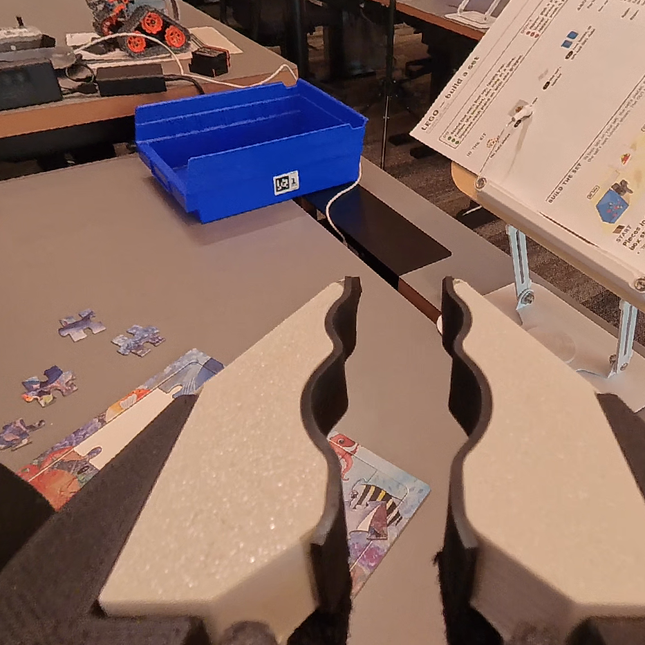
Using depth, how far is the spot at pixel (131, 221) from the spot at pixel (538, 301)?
57.4 centimetres
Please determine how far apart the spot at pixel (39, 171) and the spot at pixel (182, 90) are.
26.7 centimetres
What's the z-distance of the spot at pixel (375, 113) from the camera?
327.2 centimetres
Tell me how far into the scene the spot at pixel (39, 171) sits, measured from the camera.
99.1 centimetres
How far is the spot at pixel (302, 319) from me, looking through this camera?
11.6 centimetres
